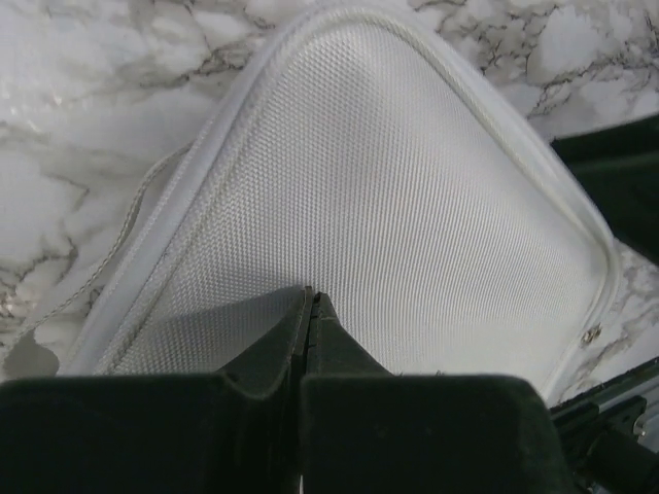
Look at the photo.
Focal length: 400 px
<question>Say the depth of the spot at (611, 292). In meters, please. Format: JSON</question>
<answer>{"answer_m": 0.222}</answer>
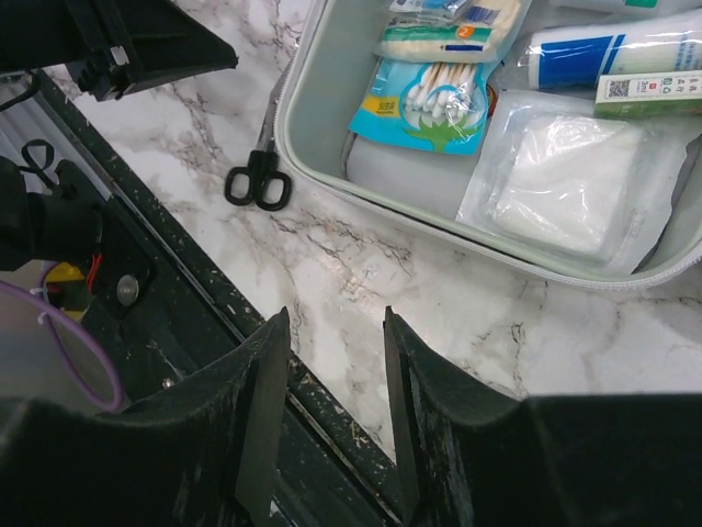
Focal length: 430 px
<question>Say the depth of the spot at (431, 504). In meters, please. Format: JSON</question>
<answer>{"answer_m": 0.067}</answer>
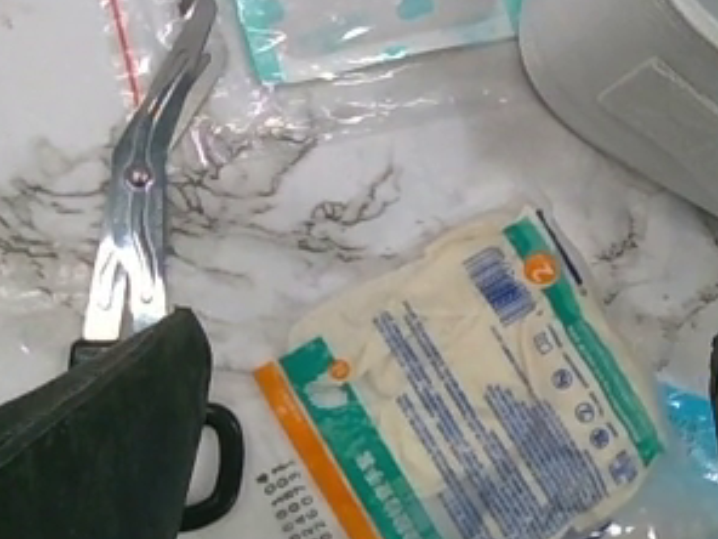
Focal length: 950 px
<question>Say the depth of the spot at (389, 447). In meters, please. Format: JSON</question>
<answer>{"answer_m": 0.260}</answer>
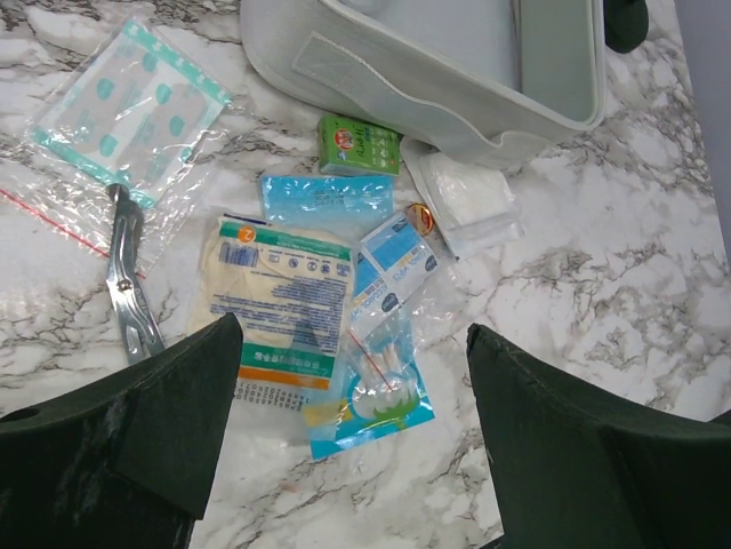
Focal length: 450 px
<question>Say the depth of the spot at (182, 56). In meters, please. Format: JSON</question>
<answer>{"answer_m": 0.266}</answer>
